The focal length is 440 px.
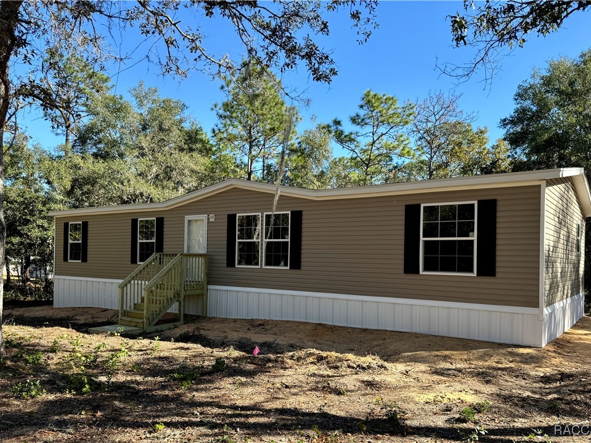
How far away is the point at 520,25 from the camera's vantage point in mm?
5189

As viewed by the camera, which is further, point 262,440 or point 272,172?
point 272,172

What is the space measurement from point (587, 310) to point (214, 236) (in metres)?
12.0

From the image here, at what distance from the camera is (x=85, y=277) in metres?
14.4

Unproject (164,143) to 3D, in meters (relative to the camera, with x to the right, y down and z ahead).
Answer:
(-7.60, -4.55, 25.37)

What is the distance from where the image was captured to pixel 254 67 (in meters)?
6.50

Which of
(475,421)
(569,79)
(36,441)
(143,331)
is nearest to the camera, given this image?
(36,441)

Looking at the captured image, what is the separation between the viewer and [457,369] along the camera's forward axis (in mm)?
6275

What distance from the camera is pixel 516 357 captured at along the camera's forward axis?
685cm

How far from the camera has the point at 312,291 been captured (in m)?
9.86

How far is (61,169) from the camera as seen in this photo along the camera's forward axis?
19.5 metres

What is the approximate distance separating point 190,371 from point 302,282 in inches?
176

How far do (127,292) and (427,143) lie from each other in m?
18.1

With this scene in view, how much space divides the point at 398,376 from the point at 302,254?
179 inches

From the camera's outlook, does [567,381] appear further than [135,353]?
No

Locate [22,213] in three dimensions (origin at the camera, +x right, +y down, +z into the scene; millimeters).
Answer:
(-11639, -342, 18586)

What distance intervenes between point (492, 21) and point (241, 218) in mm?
7234

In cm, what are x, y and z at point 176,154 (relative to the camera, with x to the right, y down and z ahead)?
(-645, -364, 2364)

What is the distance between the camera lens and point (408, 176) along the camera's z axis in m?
25.7

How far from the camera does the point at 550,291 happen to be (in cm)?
787

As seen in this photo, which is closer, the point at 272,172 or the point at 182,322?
the point at 182,322

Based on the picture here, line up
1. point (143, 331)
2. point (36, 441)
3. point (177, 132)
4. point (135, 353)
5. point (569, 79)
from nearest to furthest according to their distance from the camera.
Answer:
point (36, 441) < point (135, 353) < point (143, 331) < point (569, 79) < point (177, 132)

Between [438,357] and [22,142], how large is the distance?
8874 mm
